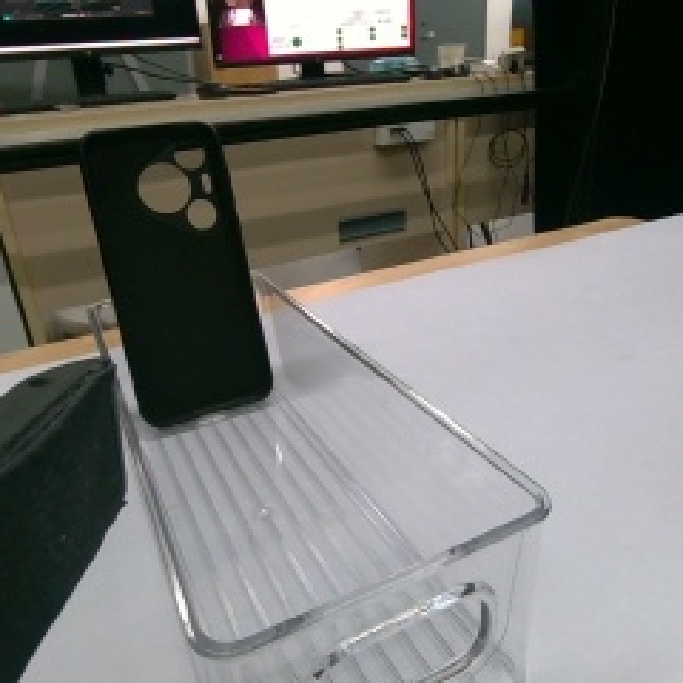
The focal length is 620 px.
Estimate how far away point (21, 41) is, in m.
1.53
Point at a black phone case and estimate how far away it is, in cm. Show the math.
Location: (132, 177)
Endpoints: (145, 129), (210, 412)
Span in pixels = sqrt((210 - 145)^2 + (412 - 129)^2) = 290 px
Physical span ≈ 16.4 cm
Depth = focal length * physical span / span in pixels = 620 * 16.4 / 290 = 35.1 cm
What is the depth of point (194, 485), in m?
0.30
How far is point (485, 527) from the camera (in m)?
0.20
